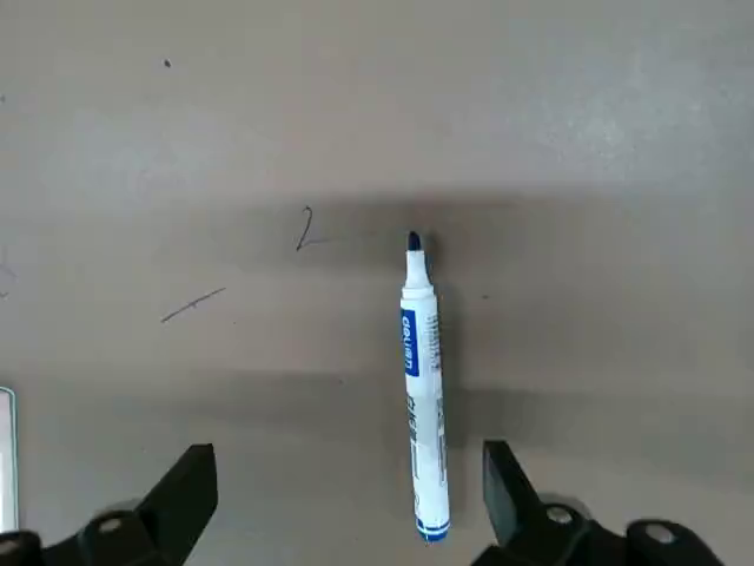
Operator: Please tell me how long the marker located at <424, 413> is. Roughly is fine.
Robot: It measures roughly 128 millimetres.
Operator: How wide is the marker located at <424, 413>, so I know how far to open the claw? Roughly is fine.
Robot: I'd put it at 14 millimetres.
